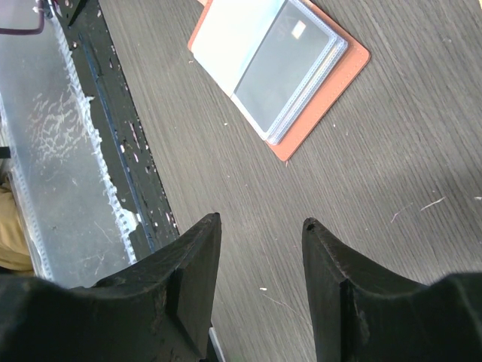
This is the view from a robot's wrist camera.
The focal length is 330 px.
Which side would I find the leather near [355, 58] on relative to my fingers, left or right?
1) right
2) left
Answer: 1)
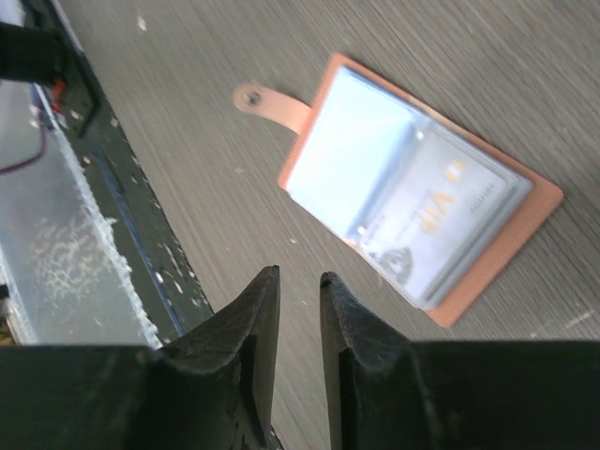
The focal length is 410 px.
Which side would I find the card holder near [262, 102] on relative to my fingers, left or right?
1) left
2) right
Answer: 1)
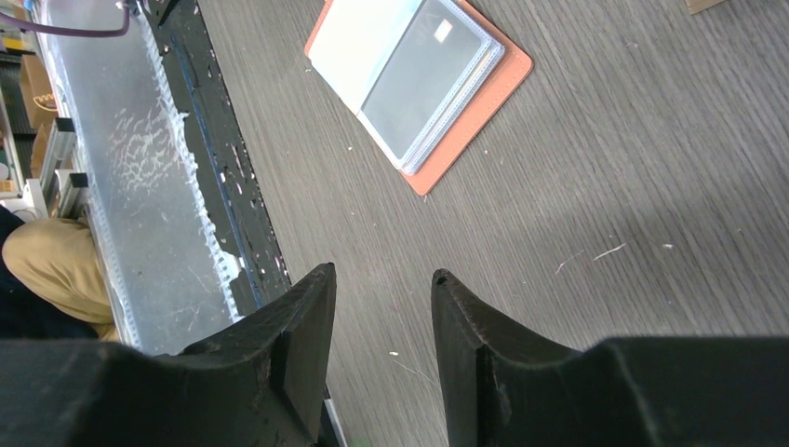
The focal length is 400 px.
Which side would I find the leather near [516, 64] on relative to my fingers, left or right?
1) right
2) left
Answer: 1)
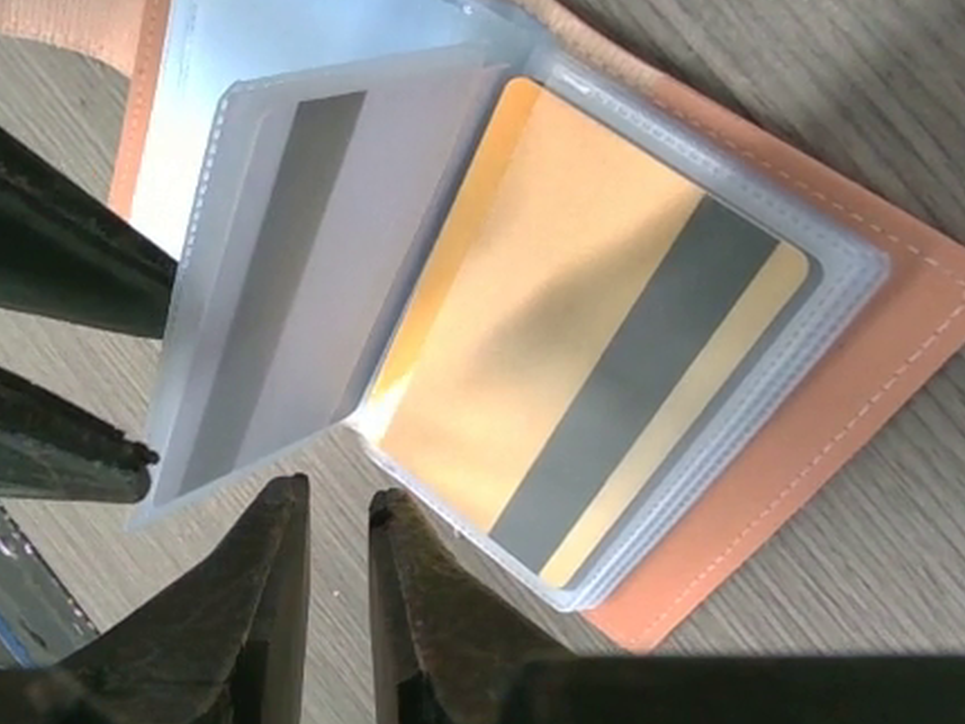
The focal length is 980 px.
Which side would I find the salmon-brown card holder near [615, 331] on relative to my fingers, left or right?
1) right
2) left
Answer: 1)
